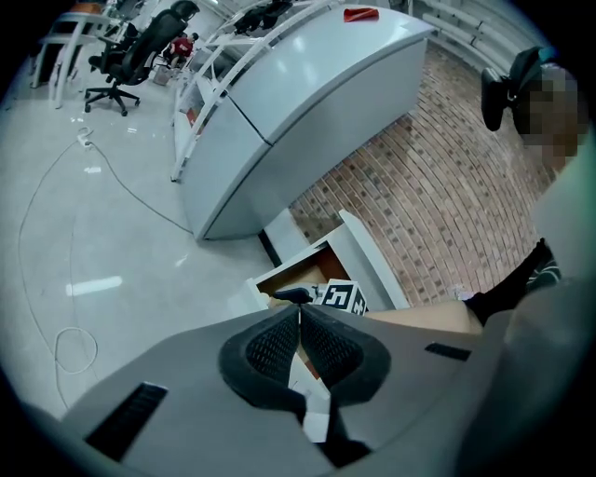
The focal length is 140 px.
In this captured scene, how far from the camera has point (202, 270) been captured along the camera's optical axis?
2.302 feet

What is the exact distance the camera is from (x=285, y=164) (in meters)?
0.613

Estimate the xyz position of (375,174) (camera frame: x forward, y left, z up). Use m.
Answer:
(0.812, -0.498, 0.413)

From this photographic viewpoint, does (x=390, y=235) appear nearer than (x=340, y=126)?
No

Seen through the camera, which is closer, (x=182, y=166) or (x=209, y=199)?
(x=209, y=199)

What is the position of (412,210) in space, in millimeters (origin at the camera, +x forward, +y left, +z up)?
(731, -698, 171)

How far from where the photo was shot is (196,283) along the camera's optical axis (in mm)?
639

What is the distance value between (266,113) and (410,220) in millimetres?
943

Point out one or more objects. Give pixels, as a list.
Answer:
- brick wall [438, 205]

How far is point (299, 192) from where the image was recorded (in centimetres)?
95.9

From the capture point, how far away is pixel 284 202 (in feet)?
3.215

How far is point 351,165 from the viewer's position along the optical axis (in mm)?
876

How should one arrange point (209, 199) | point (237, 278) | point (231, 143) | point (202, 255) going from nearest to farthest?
point (231, 143), point (209, 199), point (202, 255), point (237, 278)

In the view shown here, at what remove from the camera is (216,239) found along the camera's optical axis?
881 mm

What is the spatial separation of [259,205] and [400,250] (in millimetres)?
934

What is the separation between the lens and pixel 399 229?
0.782m

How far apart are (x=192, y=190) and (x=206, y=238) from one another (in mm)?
311

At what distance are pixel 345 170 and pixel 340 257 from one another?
754 mm
